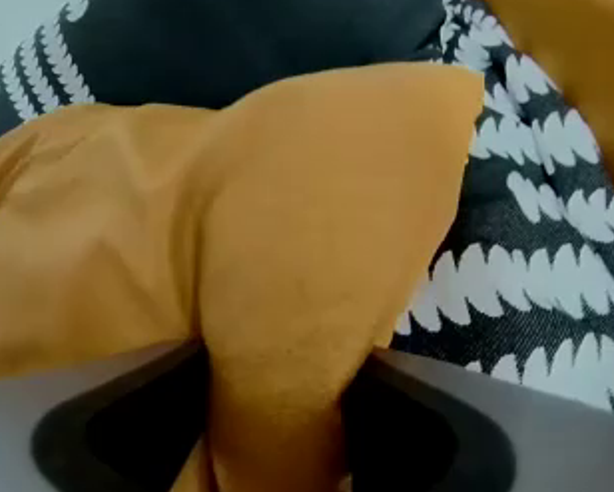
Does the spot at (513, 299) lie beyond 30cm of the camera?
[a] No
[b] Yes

a

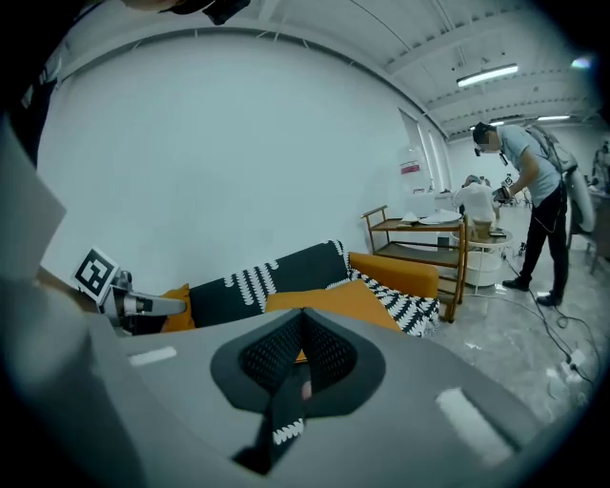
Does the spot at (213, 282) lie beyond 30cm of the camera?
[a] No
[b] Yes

b

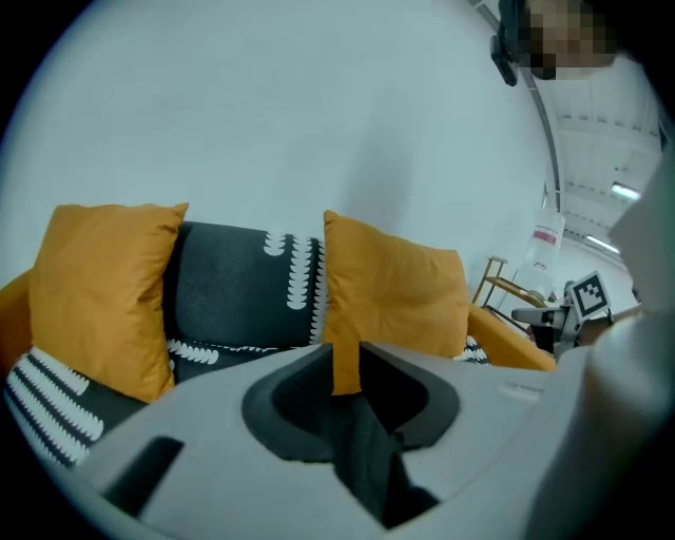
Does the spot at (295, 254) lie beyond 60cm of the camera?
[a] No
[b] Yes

a

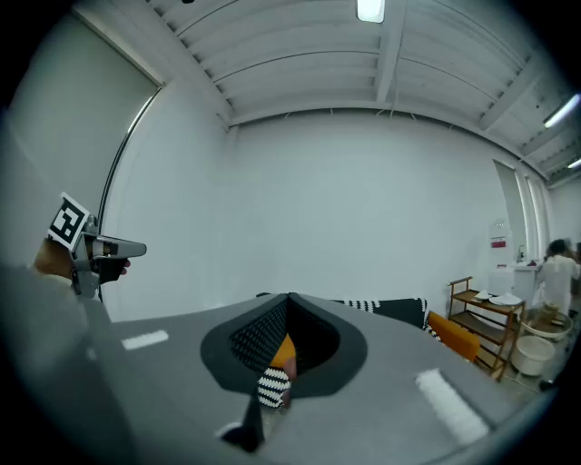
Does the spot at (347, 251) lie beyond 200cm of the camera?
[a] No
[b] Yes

a

